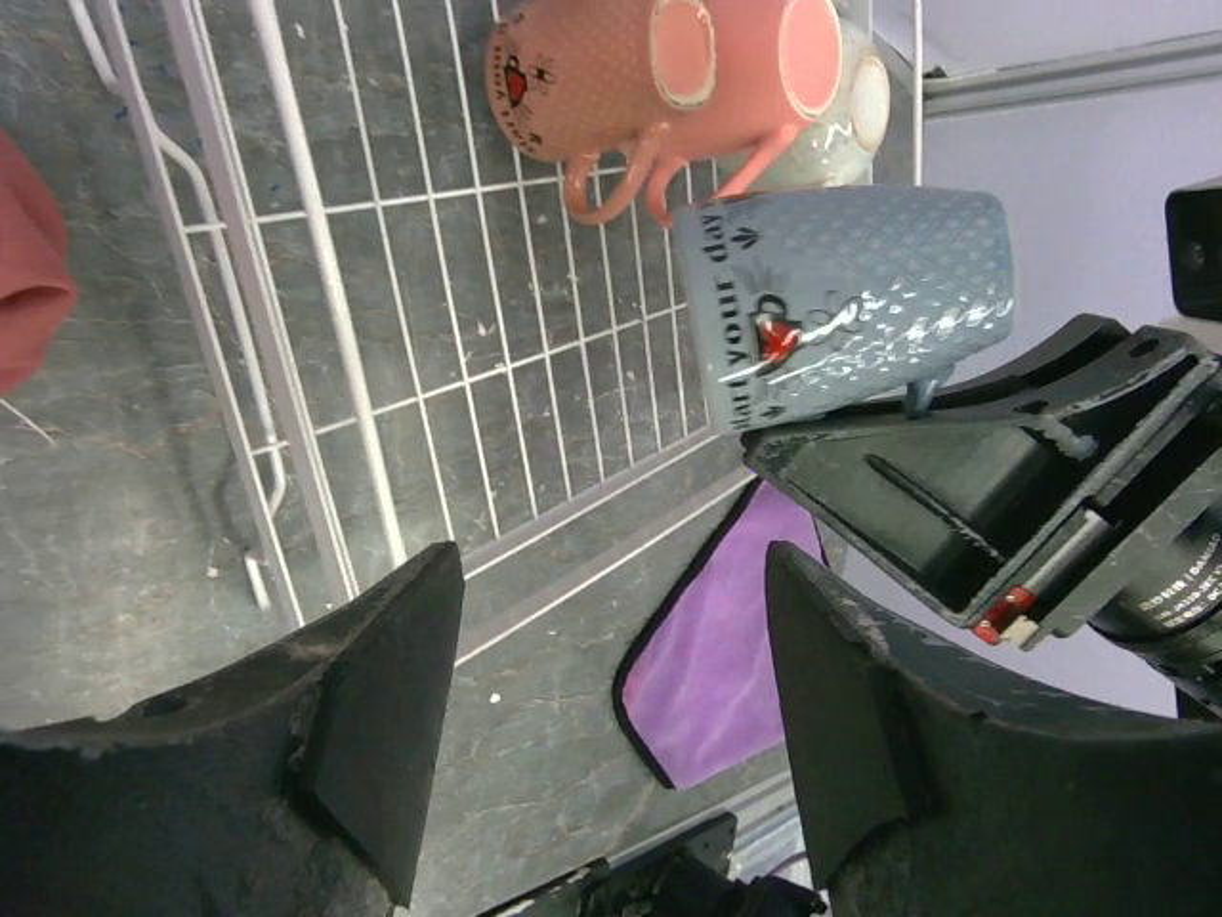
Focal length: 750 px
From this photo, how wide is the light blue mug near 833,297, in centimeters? 5.8 centimeters.
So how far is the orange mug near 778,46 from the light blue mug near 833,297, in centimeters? 19.1 centimeters.
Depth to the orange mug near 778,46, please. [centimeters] 32.2 centimeters.
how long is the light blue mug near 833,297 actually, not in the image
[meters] 0.088 meters.
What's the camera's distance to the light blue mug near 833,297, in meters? 0.190 meters.
